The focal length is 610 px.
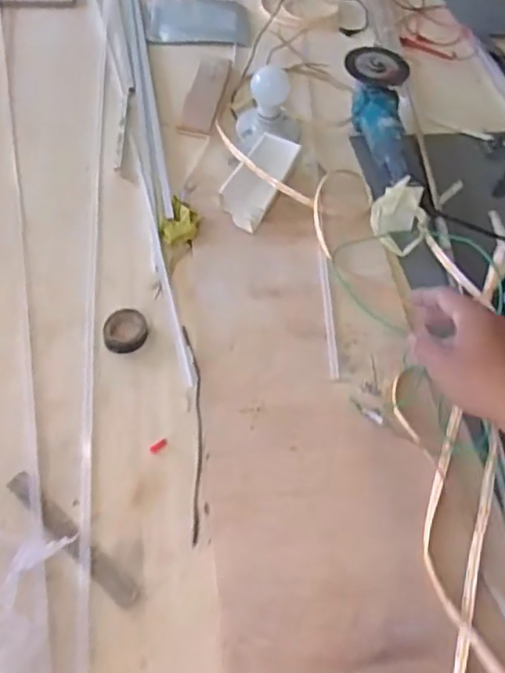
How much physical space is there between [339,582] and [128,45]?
0.891m

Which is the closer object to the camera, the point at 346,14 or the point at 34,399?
the point at 34,399

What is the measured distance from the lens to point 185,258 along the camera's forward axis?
76.7 cm

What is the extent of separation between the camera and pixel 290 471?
0.619m

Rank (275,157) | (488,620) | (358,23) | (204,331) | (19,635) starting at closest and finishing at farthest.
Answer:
(19,635) → (488,620) → (204,331) → (275,157) → (358,23)

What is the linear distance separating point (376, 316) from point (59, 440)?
1.267 feet

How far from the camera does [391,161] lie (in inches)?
33.10

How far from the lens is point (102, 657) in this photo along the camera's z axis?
0.519 meters

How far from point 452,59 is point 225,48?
393mm

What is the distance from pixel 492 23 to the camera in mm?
1155

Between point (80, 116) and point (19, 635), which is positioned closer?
point (19, 635)

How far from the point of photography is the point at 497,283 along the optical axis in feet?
2.396

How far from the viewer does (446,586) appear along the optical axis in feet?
1.852

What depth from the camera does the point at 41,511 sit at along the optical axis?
0.584 metres

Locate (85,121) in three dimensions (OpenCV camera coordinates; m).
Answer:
(-0.252, -0.325, 0.898)

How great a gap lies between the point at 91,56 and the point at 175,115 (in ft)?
0.736

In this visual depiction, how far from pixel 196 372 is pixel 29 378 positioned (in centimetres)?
18.1

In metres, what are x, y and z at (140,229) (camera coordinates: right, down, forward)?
(-0.148, -0.141, 0.789)

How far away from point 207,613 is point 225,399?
0.692ft

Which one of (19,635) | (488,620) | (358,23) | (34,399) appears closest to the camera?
(19,635)

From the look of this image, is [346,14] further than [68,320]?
Yes

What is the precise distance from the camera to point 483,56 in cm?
107.5

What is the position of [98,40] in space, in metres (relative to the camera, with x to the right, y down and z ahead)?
(-0.265, -0.508, 1.013)
